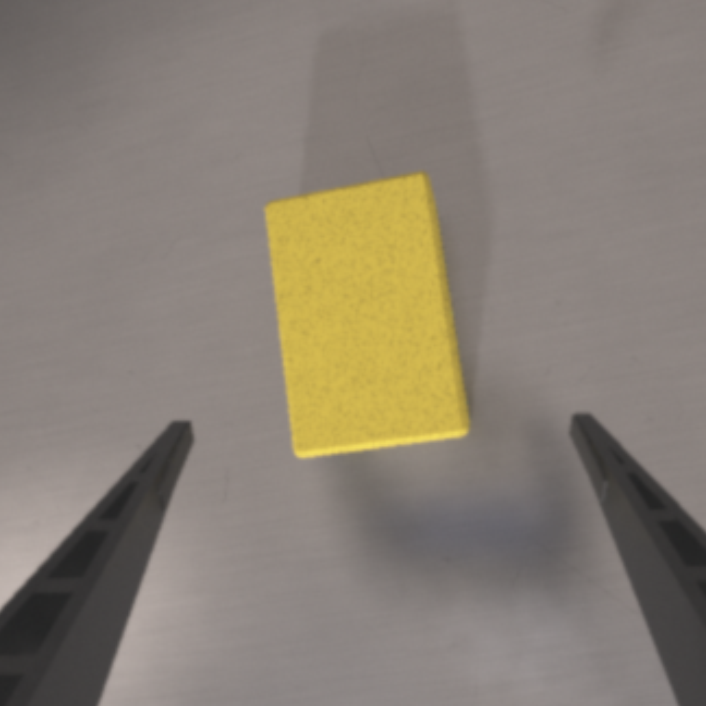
the point at (500, 473) left or right of hand ... Right.
the sponge near (364, 317) sideways distance from gripper ... Left: 0.5 centimetres.
end effector move to the point at (382, 168) (L/R, U/D, F/B) ... Right: 0.2 centimetres; up: 4.5 centimetres; forward: 12.5 centimetres.
the sponge near (364, 317) vertical alignment error from the gripper axis, hand camera ... Up: 1.0 centimetres.
